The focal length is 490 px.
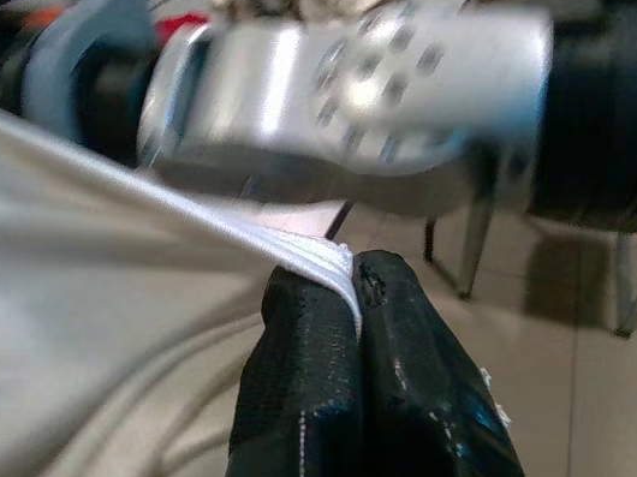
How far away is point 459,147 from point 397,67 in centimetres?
2.6

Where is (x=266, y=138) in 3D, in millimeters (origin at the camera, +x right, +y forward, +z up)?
(-14, 130, 27)

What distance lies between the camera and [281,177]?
138 mm

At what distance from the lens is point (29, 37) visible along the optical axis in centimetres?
14.6

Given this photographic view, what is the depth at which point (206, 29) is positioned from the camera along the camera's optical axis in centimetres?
15.3

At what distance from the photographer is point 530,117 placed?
0.118 m

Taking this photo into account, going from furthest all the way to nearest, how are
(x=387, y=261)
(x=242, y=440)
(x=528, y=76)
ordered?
(x=528, y=76)
(x=387, y=261)
(x=242, y=440)

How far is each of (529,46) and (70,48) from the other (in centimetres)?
12.7

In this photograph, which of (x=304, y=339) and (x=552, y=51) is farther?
(x=552, y=51)

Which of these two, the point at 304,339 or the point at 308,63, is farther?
the point at 308,63

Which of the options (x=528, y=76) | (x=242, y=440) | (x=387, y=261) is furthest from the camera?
(x=528, y=76)

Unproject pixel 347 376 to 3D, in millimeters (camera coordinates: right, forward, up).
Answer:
(4, 62, -18)

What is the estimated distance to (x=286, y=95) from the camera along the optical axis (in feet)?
0.445

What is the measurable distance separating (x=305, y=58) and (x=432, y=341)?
100mm

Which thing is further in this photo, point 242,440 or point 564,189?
point 564,189

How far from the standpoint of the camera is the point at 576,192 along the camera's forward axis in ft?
0.423

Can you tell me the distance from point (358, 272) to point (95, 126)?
0.108 metres

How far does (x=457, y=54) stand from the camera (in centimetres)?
11.9

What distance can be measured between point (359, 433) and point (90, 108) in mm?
132

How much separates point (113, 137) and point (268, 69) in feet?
0.173

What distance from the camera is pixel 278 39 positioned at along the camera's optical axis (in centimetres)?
14.5

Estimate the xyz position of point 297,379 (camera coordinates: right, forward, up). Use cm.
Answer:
(-0.3, 6.0, -1.7)

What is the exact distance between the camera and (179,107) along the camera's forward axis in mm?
144
